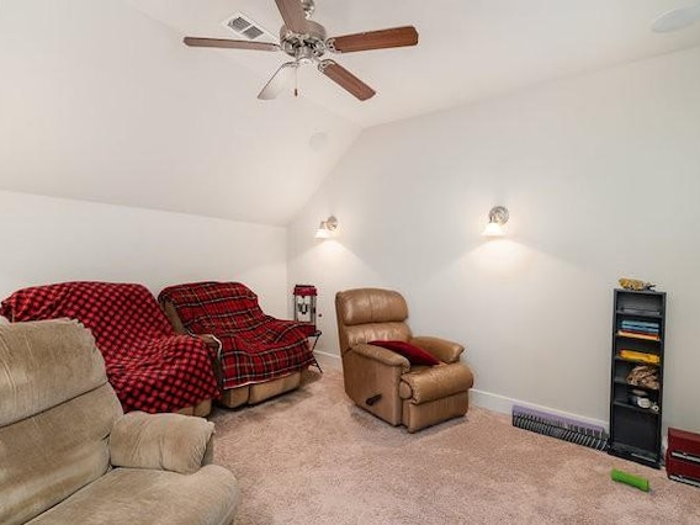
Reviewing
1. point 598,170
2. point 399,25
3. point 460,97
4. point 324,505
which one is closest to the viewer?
point 324,505

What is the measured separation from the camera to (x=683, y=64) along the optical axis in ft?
8.42

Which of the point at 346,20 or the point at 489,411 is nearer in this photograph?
the point at 346,20

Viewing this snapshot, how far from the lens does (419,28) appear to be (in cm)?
238

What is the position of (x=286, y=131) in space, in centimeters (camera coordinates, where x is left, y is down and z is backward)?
(64, -131, -373)

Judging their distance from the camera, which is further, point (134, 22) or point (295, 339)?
point (295, 339)

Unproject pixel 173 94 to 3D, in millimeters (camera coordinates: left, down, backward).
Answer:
(1346, -1280, -2842)

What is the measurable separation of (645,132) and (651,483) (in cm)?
234

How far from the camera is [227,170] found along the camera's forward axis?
3.80 meters

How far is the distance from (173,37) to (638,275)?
3656 mm

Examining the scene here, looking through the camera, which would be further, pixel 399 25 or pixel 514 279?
pixel 514 279

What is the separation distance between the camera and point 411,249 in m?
3.92

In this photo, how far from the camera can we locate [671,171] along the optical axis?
2610mm

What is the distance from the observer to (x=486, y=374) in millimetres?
3426

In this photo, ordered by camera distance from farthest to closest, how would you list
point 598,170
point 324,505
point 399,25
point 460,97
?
point 460,97
point 598,170
point 399,25
point 324,505

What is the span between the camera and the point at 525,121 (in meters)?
3.21

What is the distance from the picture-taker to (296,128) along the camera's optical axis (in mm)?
3770

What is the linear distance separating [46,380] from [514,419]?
3.10m

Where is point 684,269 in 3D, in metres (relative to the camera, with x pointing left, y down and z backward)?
(-2.29, 0.05, -2.56)

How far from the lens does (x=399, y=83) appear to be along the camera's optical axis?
314cm

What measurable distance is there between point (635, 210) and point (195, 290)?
3829mm

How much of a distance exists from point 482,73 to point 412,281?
1987 millimetres

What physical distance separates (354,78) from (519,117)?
5.82 feet
